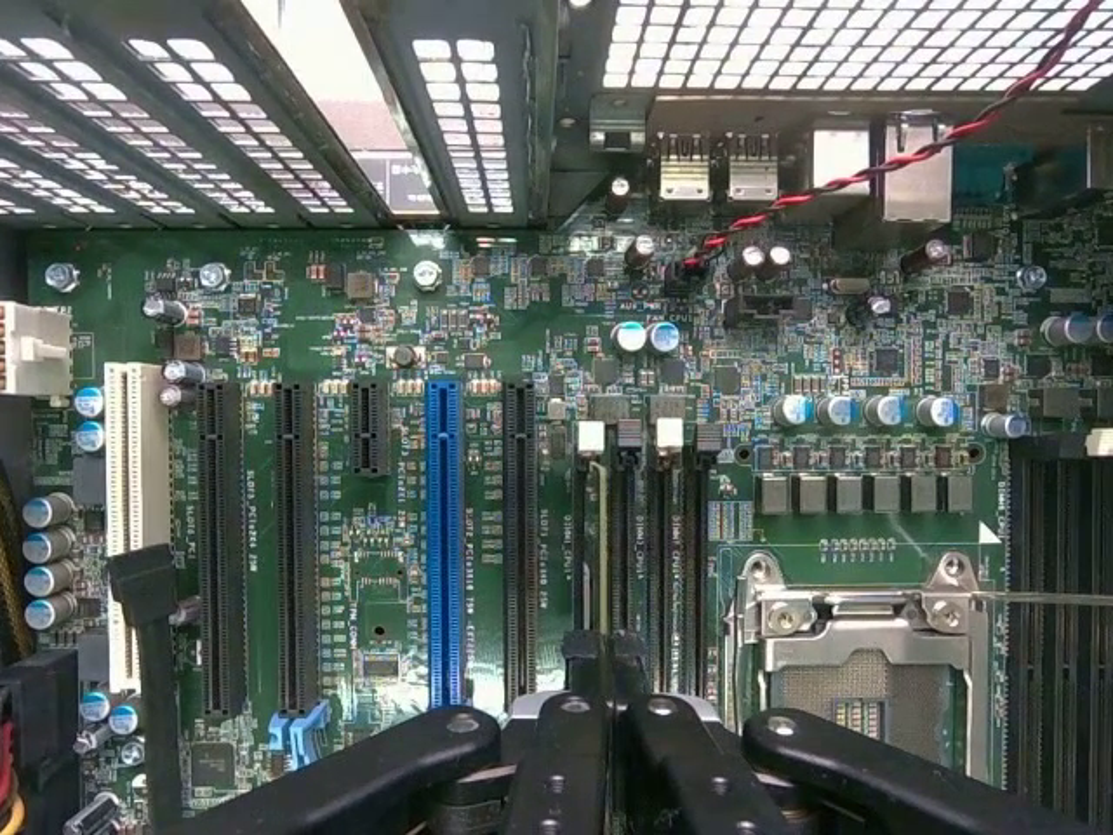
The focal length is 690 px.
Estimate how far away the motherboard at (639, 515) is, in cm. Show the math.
Actual size ~ 27.2 cm
Endpoints: (42, 532), (1009, 505)
Apparent size = sqrt((1009 - 42)**2 + (532 - 505)**2) = 967 px
Distance = focal length * actual size / apparent size = 690 * 27.2 / 967 = 19.4 cm
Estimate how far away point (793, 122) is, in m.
0.167
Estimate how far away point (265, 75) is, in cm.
10.6
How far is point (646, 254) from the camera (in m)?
0.181
